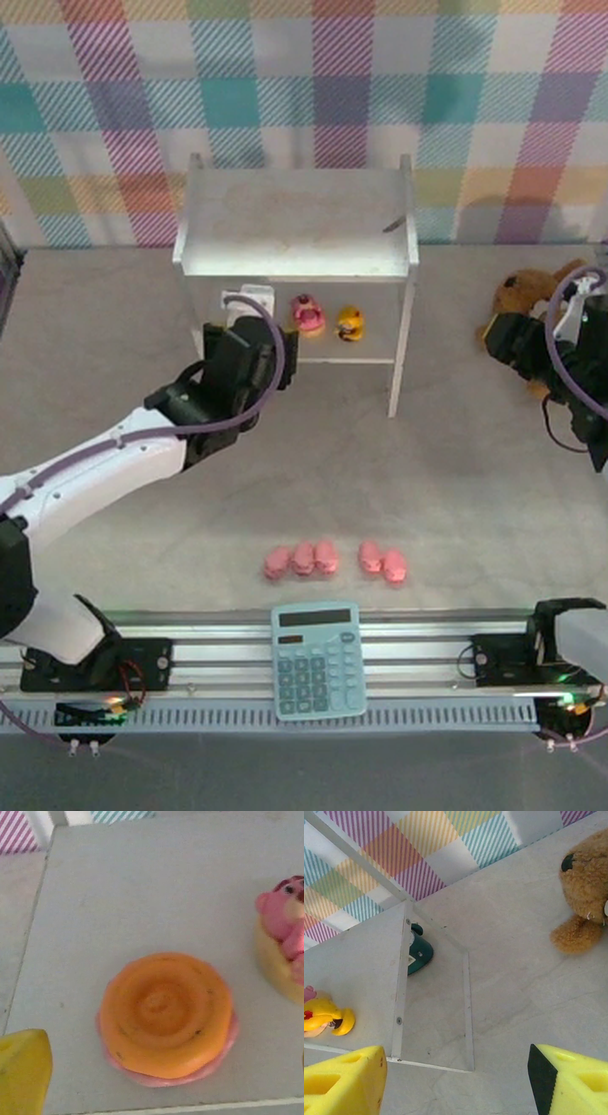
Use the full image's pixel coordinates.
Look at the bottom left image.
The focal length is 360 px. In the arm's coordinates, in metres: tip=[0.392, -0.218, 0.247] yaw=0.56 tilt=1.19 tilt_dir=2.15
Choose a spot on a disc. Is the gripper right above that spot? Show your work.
Disc: at (165, 1018)
Going straight down, the gripper lands at: (183, 1112)
Gap right in the picture ≈ -0.006 m
Gap up in the picture ≈ 0.032 m
Picture right, in the arm's axes = (cos(yaw), sin(yaw)) = (cos(0.56), sin(0.56)) = (0.847, 0.531)
Picture up, in the arm's axes = (-sin(yaw), cos(yaw)) = (-0.531, 0.847)
Move = gap right × picture right + gap up × picture up = -0.006 × (0.847, 0.531) + 0.032 × (-0.531, 0.847) = (-0.022, 0.024) m
New position = tip + move = (0.392, -0.218) + (-0.022, 0.024) = (0.370, -0.194) m
Distance to move = √((-0.022)² + 0.024²) = 0.033 m
Lined up (within 0.02 m)? 0.033 ≥ 0.02, so no
